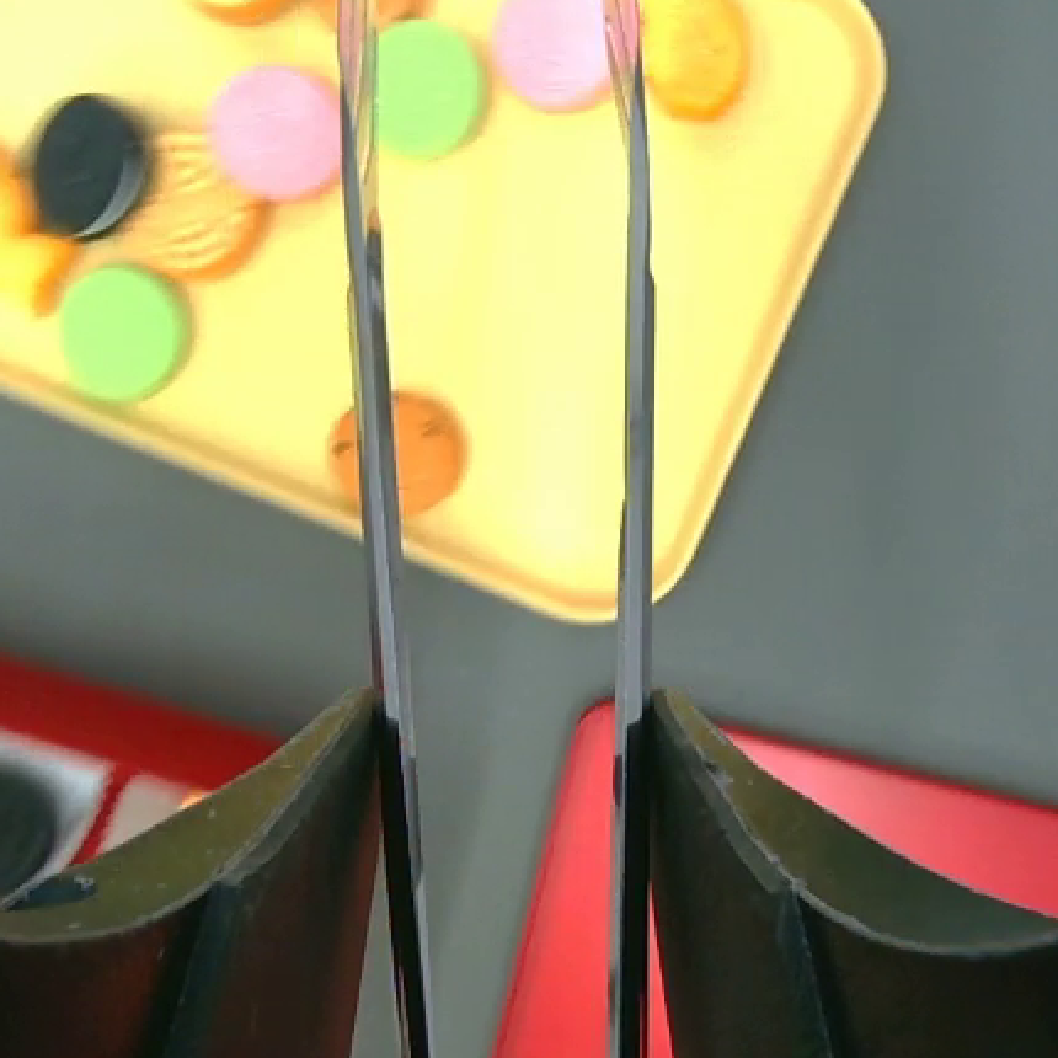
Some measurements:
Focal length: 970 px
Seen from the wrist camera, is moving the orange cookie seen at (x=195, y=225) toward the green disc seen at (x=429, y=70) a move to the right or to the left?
right

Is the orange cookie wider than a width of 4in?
No

